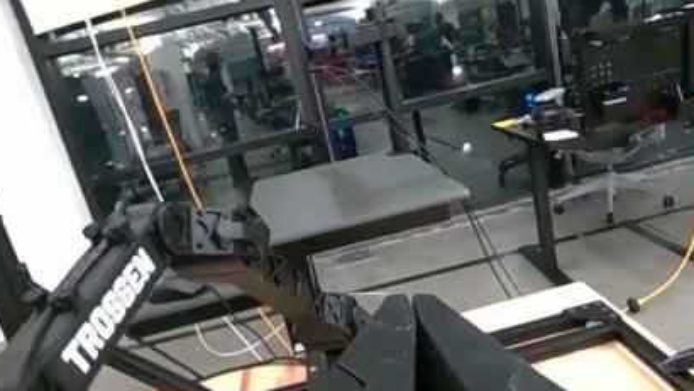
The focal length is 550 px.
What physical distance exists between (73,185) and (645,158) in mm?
3795

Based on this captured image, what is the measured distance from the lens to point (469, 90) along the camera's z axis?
12.120 feet

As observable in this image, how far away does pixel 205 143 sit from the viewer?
3736mm

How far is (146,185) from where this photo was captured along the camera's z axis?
12.229ft

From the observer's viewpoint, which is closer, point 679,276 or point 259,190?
point 259,190

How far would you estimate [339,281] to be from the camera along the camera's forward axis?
3303 mm

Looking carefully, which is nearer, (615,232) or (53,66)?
(615,232)

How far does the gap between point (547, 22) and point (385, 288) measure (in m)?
2.077

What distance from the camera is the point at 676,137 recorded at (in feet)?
12.167

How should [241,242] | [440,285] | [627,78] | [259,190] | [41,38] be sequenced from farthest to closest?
[41,38], [440,285], [627,78], [259,190], [241,242]

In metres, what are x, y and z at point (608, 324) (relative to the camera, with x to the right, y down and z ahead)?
(0.364, 0.179, 0.741)

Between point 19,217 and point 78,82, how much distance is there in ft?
3.109

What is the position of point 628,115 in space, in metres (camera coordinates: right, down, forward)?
(1.185, -0.333, 2.277)

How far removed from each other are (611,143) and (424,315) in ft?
8.297

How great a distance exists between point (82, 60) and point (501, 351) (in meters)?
3.957

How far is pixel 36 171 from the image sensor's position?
331.0 cm

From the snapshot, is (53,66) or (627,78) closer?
(627,78)

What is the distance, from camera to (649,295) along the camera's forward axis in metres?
2.397

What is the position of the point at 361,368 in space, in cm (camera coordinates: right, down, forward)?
(0.2, 2.3, 7.2)

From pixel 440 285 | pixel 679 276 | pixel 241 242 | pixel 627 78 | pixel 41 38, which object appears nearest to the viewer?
pixel 241 242

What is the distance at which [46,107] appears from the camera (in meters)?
3.508

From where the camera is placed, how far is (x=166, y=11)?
357.7 cm

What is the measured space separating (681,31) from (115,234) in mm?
2458
